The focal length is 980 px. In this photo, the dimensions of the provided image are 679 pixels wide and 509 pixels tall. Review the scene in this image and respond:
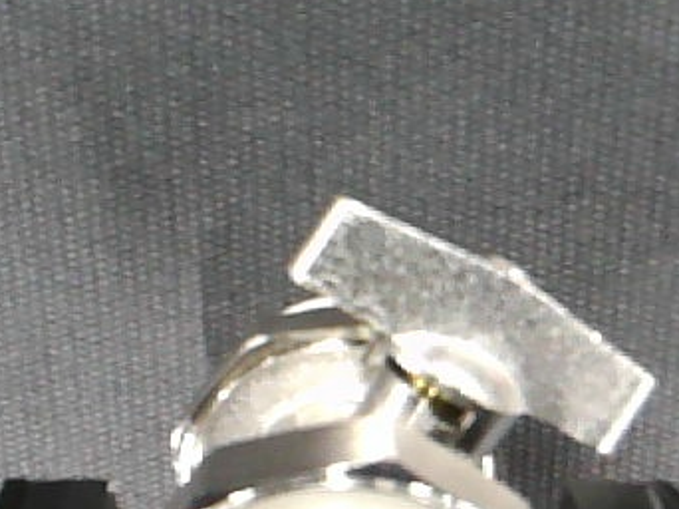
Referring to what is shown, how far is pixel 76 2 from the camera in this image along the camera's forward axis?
156mm

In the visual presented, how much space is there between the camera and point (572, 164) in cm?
15.9

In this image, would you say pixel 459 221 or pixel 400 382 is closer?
pixel 400 382

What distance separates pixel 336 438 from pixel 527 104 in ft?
0.253

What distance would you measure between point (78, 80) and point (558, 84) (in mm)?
76

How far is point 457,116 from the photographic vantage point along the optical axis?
0.519 ft

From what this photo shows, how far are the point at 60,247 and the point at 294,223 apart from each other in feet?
0.130

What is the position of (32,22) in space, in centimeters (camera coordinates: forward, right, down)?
(15.7, -4.8, -3.6)

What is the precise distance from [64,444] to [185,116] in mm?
62

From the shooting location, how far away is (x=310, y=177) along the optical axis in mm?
161

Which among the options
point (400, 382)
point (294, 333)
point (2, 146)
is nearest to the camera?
point (400, 382)

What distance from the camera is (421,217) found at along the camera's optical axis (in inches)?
6.37

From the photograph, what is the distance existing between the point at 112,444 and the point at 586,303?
3.38 inches

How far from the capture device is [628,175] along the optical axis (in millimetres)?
160

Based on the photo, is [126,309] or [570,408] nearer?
[570,408]

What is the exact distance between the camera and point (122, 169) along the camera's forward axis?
0.162 metres

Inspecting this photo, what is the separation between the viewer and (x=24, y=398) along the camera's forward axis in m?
0.172

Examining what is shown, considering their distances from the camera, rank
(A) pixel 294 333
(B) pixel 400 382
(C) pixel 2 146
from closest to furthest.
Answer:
(B) pixel 400 382 < (A) pixel 294 333 < (C) pixel 2 146

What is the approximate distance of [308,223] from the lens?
163 mm

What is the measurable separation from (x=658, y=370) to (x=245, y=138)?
80 mm

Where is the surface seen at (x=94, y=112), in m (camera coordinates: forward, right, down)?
(0.160, -0.040, -0.023)

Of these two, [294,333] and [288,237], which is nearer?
[294,333]

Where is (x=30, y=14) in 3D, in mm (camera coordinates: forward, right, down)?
(157, -49, -38)
